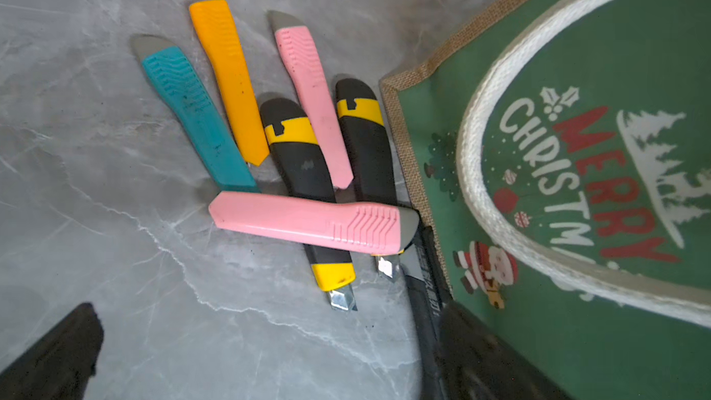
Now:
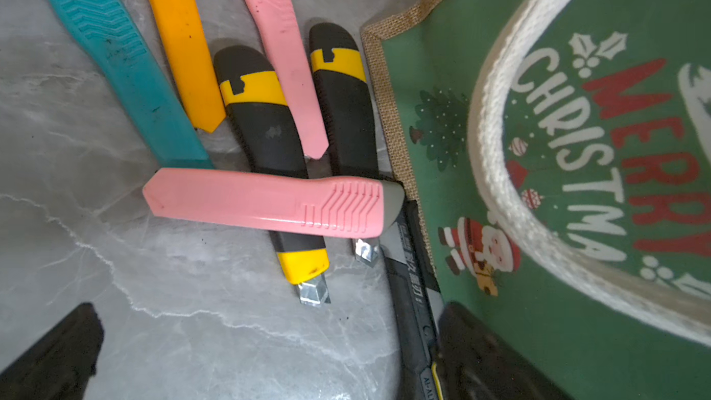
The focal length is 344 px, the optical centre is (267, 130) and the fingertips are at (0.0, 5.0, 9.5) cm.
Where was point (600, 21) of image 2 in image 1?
[560, 78]
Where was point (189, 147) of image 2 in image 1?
[241, 176]
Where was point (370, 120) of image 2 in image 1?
[388, 157]
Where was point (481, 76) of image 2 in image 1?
[463, 119]
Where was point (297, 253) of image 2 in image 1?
[327, 265]
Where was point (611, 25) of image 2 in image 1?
[567, 81]
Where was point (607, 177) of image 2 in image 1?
[576, 198]
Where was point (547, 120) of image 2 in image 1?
[529, 155]
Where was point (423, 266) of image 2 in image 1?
[439, 284]
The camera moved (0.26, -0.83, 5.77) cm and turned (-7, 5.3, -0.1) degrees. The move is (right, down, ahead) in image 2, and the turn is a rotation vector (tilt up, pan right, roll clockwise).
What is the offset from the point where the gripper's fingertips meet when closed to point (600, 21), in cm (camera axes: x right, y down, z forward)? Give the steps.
Match in image 1: (560, 78)
Lens distortion: small
Corrected for the turn = (560, 78) rotated by (7, -5.3, 0.1) degrees = (515, 40)
Disparity in x = 515 - 600 = -85 px
Pixels from centre = 515 - 267 = 248 px
Depth = (focal length * move right - pixels from centre * move ahead) / disparity = (344 * 0.26 - 248 * 5.77) / (-85) = (89.44 - 1430.96) / (-85) = -1341.52 / (-85) = 15.8 cm
Right of the camera ~ 15.4 cm
Down from the camera ~ -4.7 cm
Offset = (right, down, depth) - fingertips = (15.4, -4.7, 15.8) - (0.0, 5.0, 9.5) = (15.4, -9.7, 6.3) cm
Between the fingers? no
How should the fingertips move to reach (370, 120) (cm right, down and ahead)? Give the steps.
Match in image 1: (388, 157)
Lens distortion: small
Corrected for the turn = (388, 157) rotated by (7, -5.3, 0.1) degrees = (353, 115)
Disparity in x = 353 - 370 = -17 px
Pixels from centre = 353 - 267 = 86 px
Depth = (focal length * move right - pixels from centre * move ahead) / disparity = (344 * 0.26 - 86 * 5.77) / (-17) = (89.44 - 496.22) / (-17) = -406.78 / (-17) = 23.9 cm
Right of the camera = (x - centre x) * depth / focal length = (370 - 267) * 23.9 / 344 = 7.2 cm
Down from the camera = (y - centre y) * depth / focal length = (120 - 130) * 23.9 / 344 = -0.7 cm
Offset = (right, down, depth) - fingertips = (7.2, -0.7, 23.9) - (0.0, 5.0, 9.5) = (7.2, -5.7, 14.4) cm
Between the fingers? no
